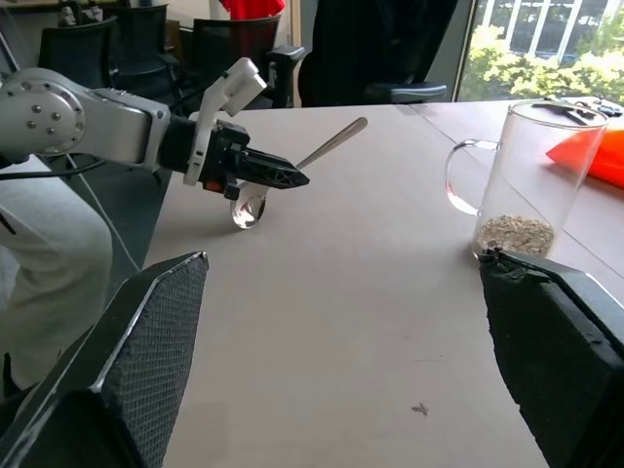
Find the real distance, not the image one, between pixel (x=109, y=339) and pixel (x=409, y=214). Give it in cm.
38.9 centimeters

Pixel (x=243, y=150) and pixel (x=398, y=26): which one is nearer to the camera?
pixel (x=243, y=150)

Pick the nearer of pixel (x=273, y=437) and pixel (x=109, y=339).
pixel (x=109, y=339)

